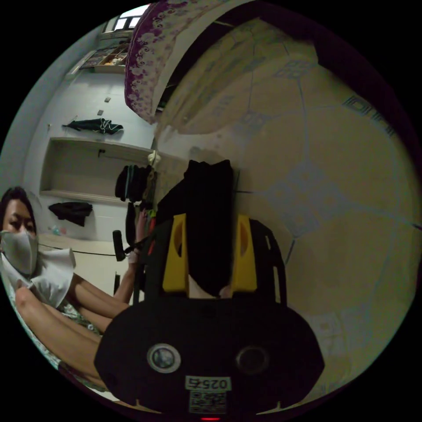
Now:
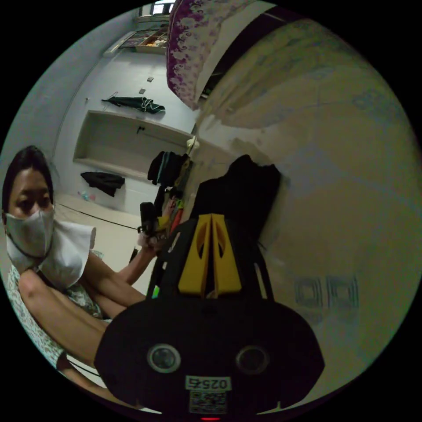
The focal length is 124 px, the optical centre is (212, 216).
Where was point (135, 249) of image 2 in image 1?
[117, 275]
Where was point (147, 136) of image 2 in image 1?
[108, 158]
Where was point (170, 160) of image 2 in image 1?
[135, 173]
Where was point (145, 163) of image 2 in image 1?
[110, 185]
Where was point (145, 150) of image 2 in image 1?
[108, 173]
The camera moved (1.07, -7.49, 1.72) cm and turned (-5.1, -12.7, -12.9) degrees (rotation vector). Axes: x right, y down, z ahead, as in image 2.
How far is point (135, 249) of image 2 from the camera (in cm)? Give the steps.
In image 1: (117, 275)
Lens distortion: too large to triangulate
Estimated depth: about 139.5 cm
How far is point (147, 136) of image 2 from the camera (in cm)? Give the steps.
In image 1: (108, 158)
Lens distortion: too large to triangulate
Estimated depth: about 175.2 cm
